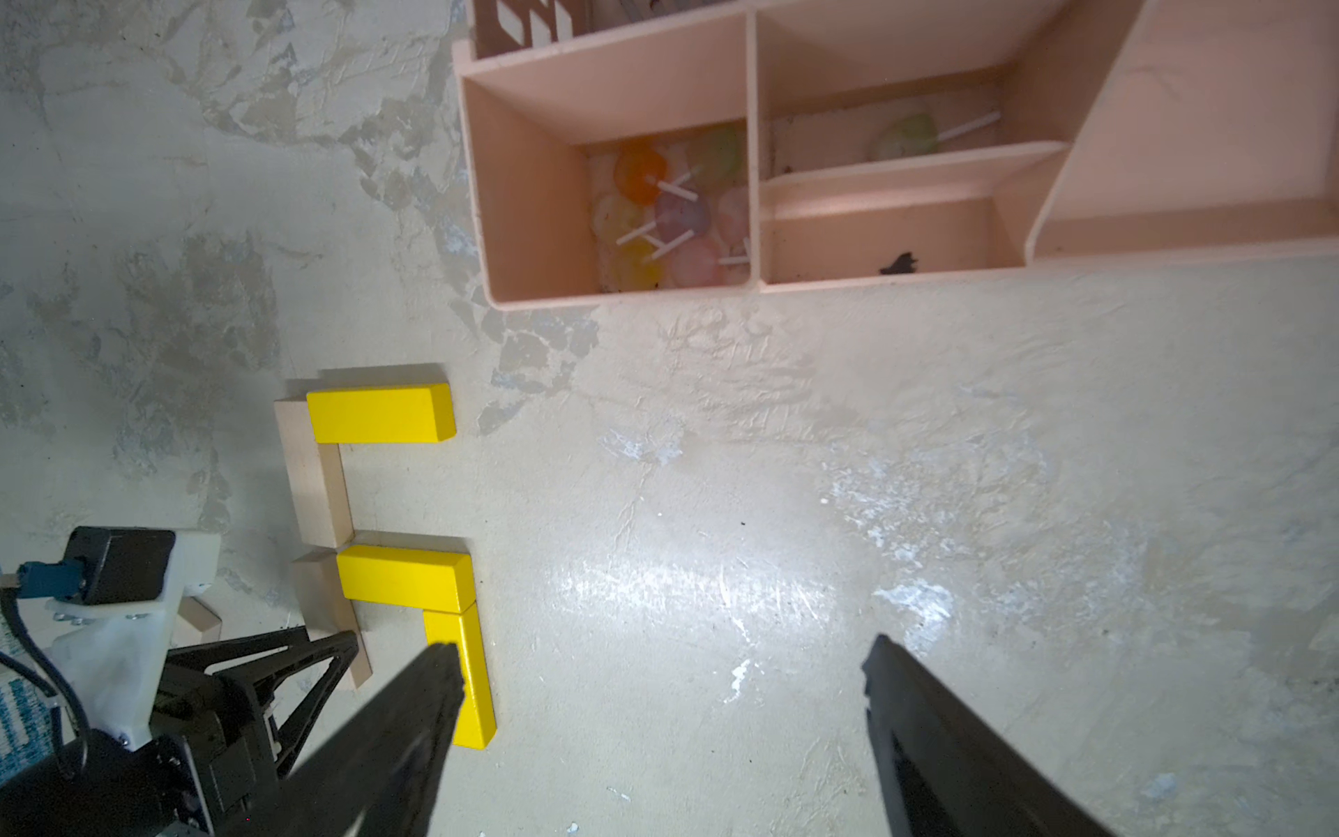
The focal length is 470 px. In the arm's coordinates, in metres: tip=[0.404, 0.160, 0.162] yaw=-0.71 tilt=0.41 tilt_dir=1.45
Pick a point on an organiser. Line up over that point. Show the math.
Organiser: at (535, 204)
Going straight down, the gripper lands at: (733, 485)
Offset right in the picture ≈ -0.068 m
Offset up in the picture ≈ 0.112 m
Picture right, in the arm's axes = (cos(yaw), sin(yaw)) = (cos(-0.71), sin(-0.71)) = (0.758, -0.652)
Picture up, in the arm's axes = (-sin(yaw), cos(yaw)) = (0.652, 0.758)
Move = offset right × picture right + offset up × picture up = -0.068 × (0.758, -0.652) + 0.112 × (0.652, 0.758) = (0.021, 0.129) m
New position = tip + move = (0.404, 0.160) + (0.021, 0.129) = (0.425, 0.289) m
Length of the move = √(0.021² + 0.129²) = 0.131 m
Lined up before the move (within 0.02 m)? 0.131 ≥ 0.02, so no
